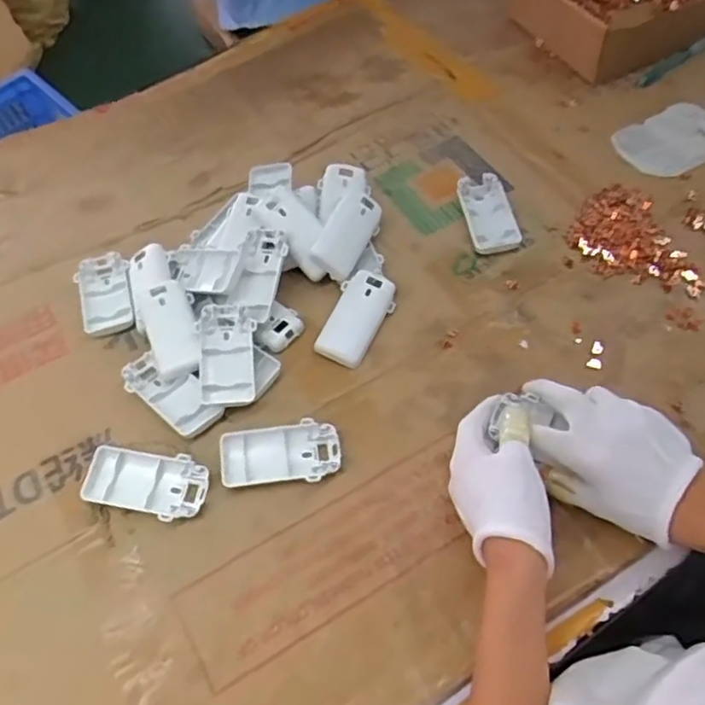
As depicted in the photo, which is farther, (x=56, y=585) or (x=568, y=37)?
(x=568, y=37)

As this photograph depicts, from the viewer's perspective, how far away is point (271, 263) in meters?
0.603

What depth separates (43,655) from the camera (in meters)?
0.470

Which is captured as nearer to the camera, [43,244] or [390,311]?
[390,311]

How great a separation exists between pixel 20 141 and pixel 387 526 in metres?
0.604

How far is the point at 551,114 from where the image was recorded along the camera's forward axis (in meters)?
0.712

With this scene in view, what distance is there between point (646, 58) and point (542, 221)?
258 mm

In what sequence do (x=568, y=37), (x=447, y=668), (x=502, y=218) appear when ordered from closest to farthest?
(x=447, y=668), (x=502, y=218), (x=568, y=37)

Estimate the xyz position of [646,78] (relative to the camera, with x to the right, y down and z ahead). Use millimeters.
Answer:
(316, -294, 707)

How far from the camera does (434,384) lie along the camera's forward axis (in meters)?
0.570

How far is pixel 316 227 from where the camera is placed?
0.616 metres

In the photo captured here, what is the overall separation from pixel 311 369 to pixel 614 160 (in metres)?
0.375

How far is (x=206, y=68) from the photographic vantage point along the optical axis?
804 mm

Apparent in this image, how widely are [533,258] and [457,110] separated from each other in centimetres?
20.4

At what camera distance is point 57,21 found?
72.75 inches

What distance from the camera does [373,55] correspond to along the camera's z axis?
0.767 m

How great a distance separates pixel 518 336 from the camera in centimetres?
58.5

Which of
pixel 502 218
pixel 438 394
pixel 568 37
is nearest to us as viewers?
pixel 438 394

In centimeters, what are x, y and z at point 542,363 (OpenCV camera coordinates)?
(16.3, 0.9, 56.5)

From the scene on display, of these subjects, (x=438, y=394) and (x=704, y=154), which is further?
(x=704, y=154)

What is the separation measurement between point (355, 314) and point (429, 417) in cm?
11.3

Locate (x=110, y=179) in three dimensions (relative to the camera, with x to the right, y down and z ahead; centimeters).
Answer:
(-27.2, -19.4, 73.9)

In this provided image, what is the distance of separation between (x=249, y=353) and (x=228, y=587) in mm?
189
